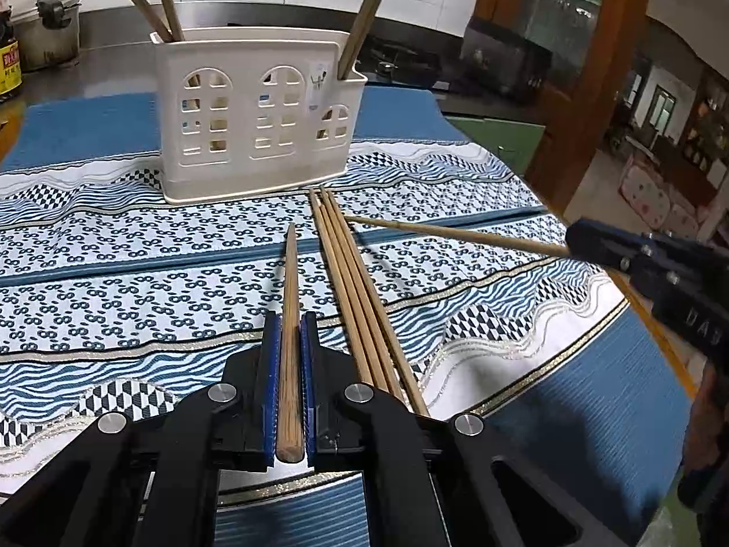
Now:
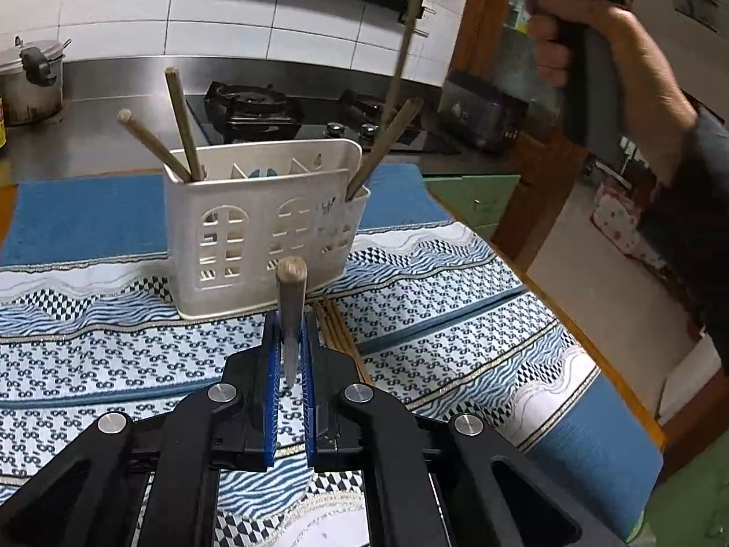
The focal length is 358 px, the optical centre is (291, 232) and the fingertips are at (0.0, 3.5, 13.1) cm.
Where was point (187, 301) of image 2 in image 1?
[172, 180]
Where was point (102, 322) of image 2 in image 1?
[85, 205]
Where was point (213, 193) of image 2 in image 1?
[194, 54]
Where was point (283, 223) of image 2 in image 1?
[269, 93]
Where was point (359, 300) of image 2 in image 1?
[359, 195]
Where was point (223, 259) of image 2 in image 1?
[207, 131]
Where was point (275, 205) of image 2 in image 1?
[260, 71]
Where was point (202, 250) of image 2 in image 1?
[184, 119]
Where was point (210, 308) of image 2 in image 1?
[197, 191]
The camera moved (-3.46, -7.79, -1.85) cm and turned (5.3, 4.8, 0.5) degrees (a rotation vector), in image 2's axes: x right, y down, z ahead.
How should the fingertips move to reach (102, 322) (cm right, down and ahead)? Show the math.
Match in image 1: (85, 205)
Lens distortion: too large to triangulate
Depth by eye ≈ 28.8 cm
Right of the camera ≈ -17.4 cm
Down from the camera ≈ 8.3 cm
From the fingertips = (right, down, depth) - fingertips = (-17.4, 8.3, 28.8) - (0.0, 3.5, 13.1) = (-17.4, 4.8, 15.7) cm
Between the fingers? no
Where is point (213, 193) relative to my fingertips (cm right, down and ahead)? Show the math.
Match in image 1: (194, 54)
Lens distortion: too large to triangulate
Depth by eye ≈ 24.8 cm
Right of the camera = (x - centre x) · depth / focal length = (213 - 291) · 24.8 / 358 = -5.4 cm
Down from the camera = (y - centre y) · depth / focal length = (193 - 232) · 24.8 / 358 = -2.7 cm
From the fingertips = (right, down, depth) - fingertips = (-5.4, -2.7, 24.8) - (0.0, 3.5, 13.1) = (-5.4, -6.2, 11.7) cm
Between the fingers? no
